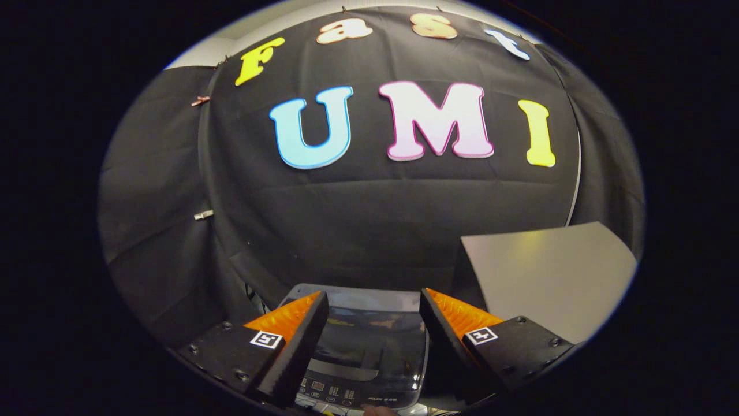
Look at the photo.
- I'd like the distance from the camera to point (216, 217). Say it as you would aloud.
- Six hundred eighty-six millimetres.
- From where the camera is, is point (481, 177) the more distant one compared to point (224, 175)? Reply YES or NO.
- NO.
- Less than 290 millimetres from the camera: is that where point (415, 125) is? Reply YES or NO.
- NO.
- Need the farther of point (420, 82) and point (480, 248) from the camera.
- Point (420, 82).
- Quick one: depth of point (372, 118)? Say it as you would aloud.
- Five hundred millimetres.
